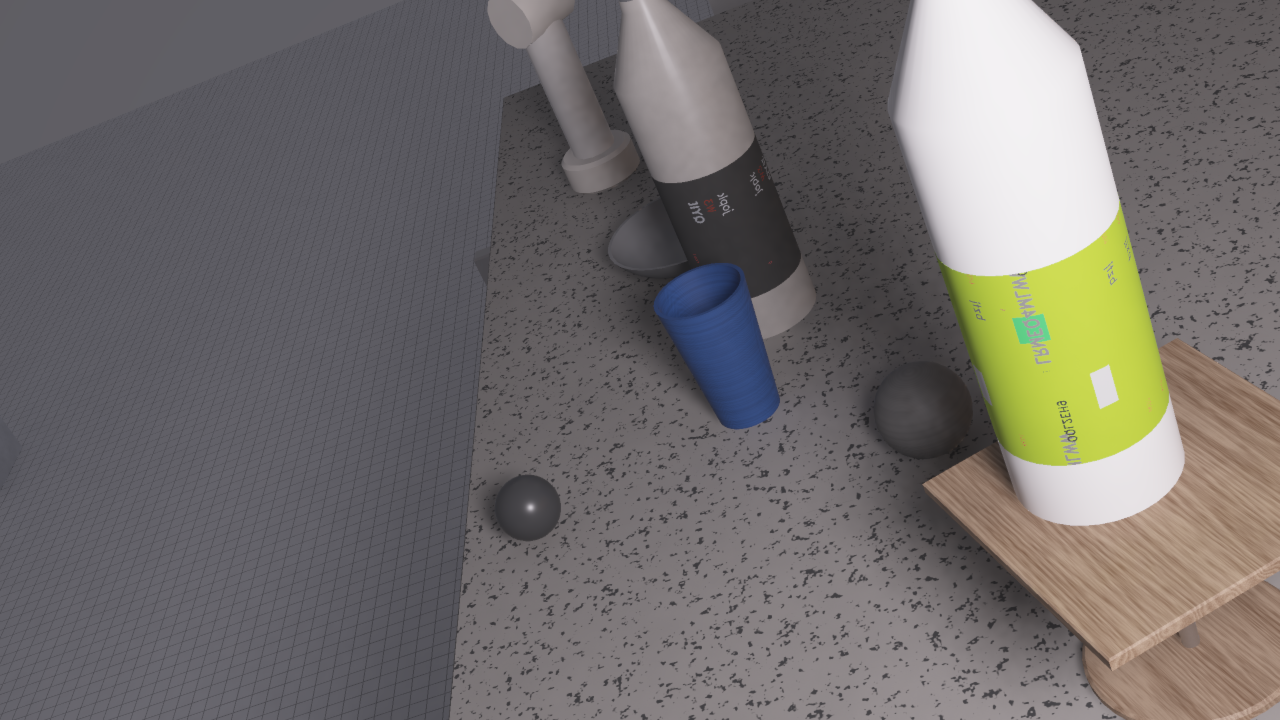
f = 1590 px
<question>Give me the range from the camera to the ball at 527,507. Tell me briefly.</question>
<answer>About 1.159 meters.</answer>
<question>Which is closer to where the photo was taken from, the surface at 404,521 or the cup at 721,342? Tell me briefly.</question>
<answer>The cup at 721,342, by the look of it.</answer>
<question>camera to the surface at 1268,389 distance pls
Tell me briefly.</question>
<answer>Roughly 1.020 meters from the viewpoint.</answer>
